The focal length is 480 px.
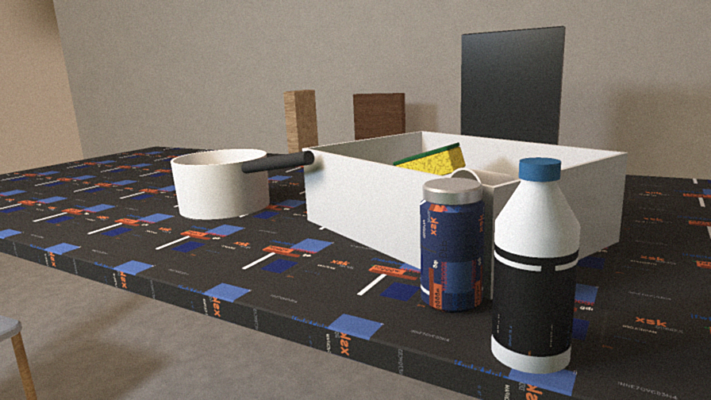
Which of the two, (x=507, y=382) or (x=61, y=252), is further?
(x=61, y=252)

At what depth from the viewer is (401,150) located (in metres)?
0.889

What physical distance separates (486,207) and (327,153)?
0.297m

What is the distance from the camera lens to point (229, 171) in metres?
0.819

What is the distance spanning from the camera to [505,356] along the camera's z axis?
0.391m

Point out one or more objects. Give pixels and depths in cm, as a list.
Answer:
- bottle [535,272]: 35.9 cm
- jar [451,244]: 45.5 cm
- sponge [436,160]: 69.2 cm
- pot [228,181]: 82.2 cm

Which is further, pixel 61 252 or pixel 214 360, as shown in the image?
pixel 214 360

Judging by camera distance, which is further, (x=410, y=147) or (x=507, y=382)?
(x=410, y=147)

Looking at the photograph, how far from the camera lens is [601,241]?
0.617 m

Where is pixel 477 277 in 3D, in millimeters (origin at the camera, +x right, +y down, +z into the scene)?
(119, 75, 471)

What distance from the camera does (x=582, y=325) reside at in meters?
0.446

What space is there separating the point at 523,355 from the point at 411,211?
23.7 centimetres

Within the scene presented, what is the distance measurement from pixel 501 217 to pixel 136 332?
7.790 ft

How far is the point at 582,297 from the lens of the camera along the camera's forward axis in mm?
499

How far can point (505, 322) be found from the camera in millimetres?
384

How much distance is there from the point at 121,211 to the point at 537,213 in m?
0.801

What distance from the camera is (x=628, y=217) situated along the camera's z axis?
0.739 meters

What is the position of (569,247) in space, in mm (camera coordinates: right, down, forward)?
(158, 35, 356)
